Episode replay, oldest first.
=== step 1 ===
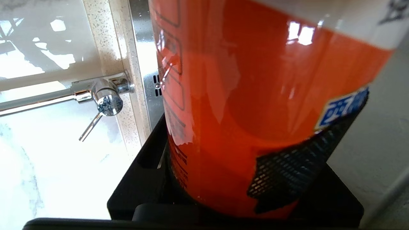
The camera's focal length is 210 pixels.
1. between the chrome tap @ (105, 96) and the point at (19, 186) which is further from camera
point at (19, 186)
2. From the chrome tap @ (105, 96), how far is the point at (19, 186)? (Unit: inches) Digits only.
12.5
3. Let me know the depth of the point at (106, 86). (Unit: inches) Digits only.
16.0
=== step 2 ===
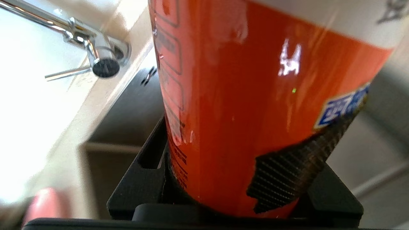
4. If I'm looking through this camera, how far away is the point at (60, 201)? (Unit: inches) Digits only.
18.4
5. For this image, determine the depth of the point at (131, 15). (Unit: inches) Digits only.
16.6
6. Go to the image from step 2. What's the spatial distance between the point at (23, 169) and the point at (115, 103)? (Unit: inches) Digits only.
14.5
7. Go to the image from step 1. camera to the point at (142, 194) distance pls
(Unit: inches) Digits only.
2.8
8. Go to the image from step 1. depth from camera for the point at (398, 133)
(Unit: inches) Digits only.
9.5
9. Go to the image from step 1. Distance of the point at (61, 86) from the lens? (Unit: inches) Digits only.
16.5
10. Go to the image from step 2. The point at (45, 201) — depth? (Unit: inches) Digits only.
19.1
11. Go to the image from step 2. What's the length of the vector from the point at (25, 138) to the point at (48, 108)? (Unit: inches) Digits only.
4.3
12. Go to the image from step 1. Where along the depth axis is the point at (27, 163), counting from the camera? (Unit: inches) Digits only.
17.8
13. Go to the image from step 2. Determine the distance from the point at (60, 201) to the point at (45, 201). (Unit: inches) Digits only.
2.0
